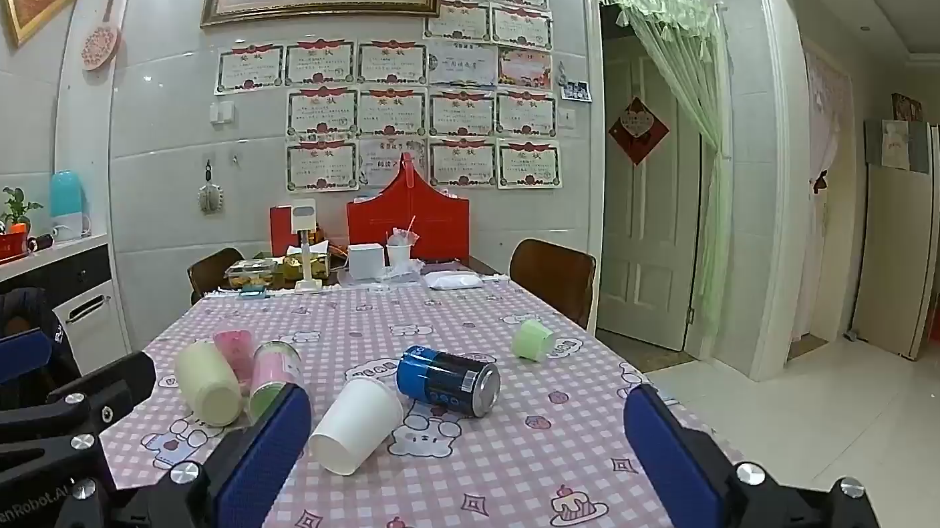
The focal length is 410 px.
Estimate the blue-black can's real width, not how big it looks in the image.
About 6.0 cm

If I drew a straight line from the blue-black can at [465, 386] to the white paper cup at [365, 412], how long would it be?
About 12.0 cm

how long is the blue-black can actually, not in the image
About 12.2 cm

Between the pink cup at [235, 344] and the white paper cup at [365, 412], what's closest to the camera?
The white paper cup

